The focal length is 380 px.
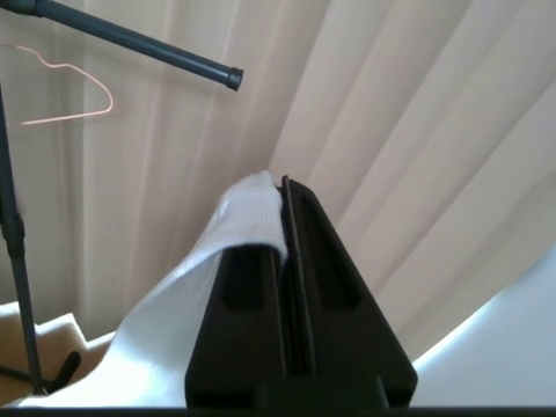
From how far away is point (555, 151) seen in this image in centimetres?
69.8

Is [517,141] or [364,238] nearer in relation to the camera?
[517,141]

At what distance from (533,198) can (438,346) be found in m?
0.517

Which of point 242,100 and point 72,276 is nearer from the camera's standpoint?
point 242,100

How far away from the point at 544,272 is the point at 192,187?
31.05 inches

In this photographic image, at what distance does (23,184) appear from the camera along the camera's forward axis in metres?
0.883

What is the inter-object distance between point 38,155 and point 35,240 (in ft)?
0.943

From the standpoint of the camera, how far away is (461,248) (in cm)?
86.2

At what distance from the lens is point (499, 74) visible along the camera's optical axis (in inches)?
24.03

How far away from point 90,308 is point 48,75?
73.7cm

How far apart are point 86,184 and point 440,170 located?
756 millimetres

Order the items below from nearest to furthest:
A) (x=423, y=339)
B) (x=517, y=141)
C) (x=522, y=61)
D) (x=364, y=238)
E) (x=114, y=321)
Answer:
(x=522, y=61)
(x=517, y=141)
(x=364, y=238)
(x=423, y=339)
(x=114, y=321)

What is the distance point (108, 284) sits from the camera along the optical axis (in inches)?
43.97

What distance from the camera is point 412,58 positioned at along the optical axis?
0.607 metres

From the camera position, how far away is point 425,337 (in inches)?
42.28

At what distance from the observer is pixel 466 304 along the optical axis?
0.970 meters

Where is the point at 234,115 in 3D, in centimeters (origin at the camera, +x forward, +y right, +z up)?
(72.8, -8.5, 18.0)

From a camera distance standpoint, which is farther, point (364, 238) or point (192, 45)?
point (364, 238)

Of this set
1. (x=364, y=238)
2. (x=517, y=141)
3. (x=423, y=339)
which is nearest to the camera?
(x=517, y=141)

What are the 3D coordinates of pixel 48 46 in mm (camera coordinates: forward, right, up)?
(695, -444, 313)

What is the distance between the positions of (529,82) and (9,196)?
2.732 ft

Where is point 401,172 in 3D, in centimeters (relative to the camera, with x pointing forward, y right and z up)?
(75.1, 23.6, 7.0)

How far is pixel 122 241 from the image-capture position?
1019 millimetres
